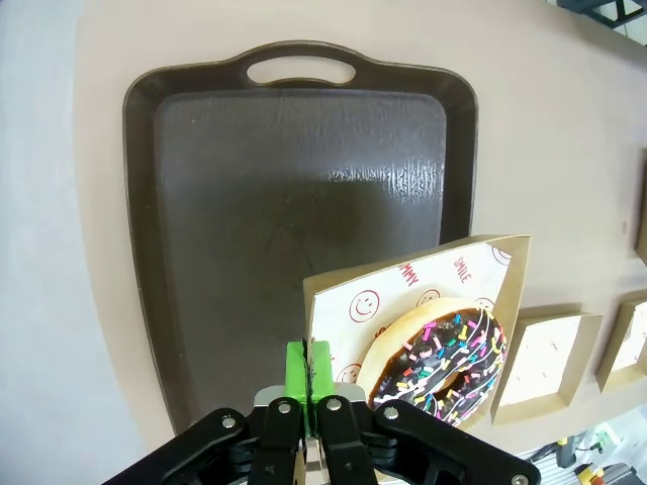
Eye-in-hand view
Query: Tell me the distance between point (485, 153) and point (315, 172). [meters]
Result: 0.162
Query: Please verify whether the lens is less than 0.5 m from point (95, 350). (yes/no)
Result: Yes
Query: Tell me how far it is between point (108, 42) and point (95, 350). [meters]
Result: 0.312
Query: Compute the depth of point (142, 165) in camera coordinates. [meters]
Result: 0.277
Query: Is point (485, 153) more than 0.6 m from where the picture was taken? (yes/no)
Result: No
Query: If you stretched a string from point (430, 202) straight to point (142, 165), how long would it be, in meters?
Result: 0.252
